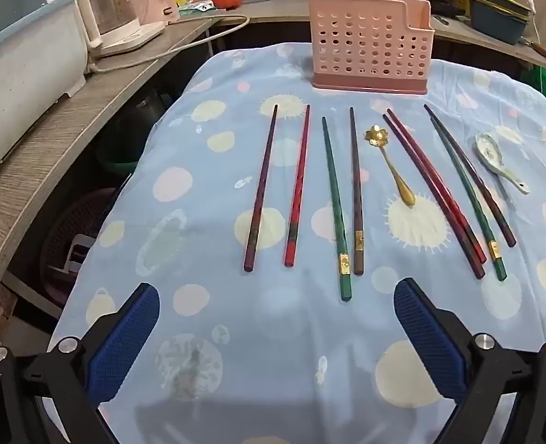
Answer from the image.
Prompt: How far does pixel [297, 166] sit from pixel [295, 388]?
Options: 213 millimetres | 105 millimetres
Response: 213 millimetres

Prompt: is pixel [367, 336] more distant from the lens than pixel [63, 3]
Options: Yes | No
Response: No

Prompt: In this picture, how far from the camera is pixel [512, 188]?
Options: 120 millimetres | 58 millimetres | 28 millimetres | 247 millimetres
Response: 247 millimetres

Prompt: Relative to pixel [295, 388], how far back does pixel [38, 286] sit?
Options: 481 millimetres | 276 millimetres
Response: 276 millimetres

Prompt: Is pixel [247, 282] or pixel [297, 166] the nearer one?
Options: pixel [297, 166] | pixel [247, 282]
Response: pixel [247, 282]

Prompt: How long would a straight line from pixel [63, 3] to pixel [247, 282] be?
Options: 483 millimetres | 722 millimetres
Response: 483 millimetres

